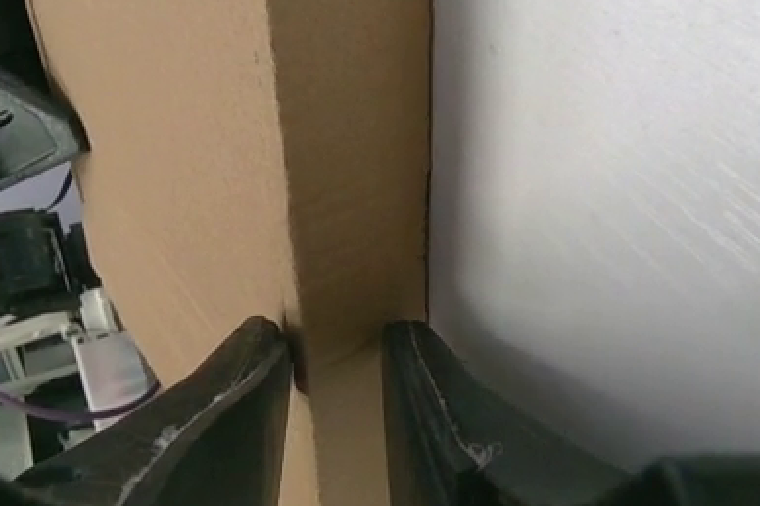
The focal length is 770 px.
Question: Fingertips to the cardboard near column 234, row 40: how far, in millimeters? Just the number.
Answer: 58

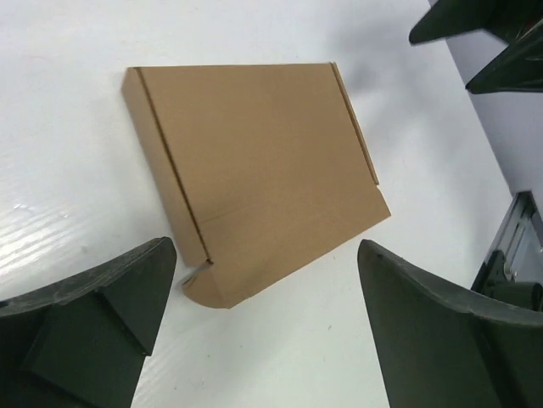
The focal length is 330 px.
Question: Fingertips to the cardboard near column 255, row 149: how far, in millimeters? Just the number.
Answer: 115

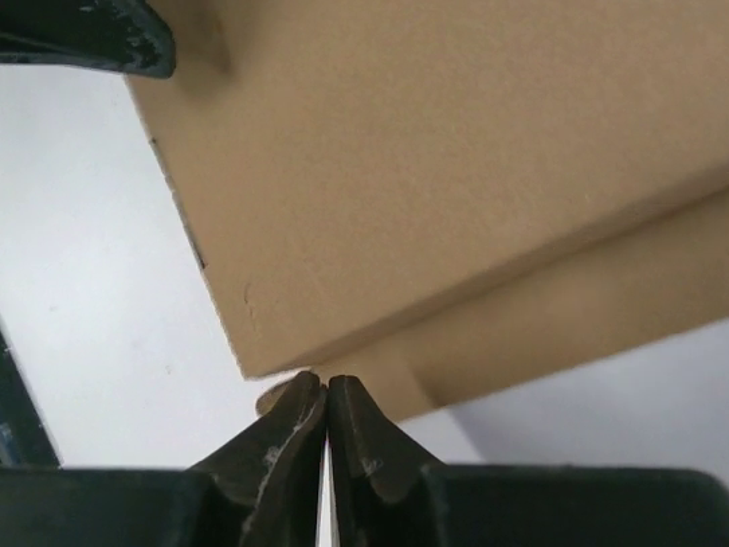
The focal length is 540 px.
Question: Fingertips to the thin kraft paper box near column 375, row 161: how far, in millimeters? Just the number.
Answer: 61

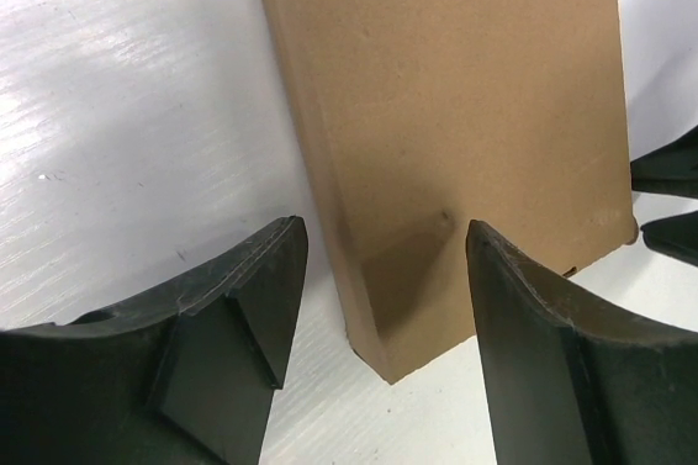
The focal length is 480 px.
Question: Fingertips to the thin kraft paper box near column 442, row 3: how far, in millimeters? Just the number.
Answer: 70

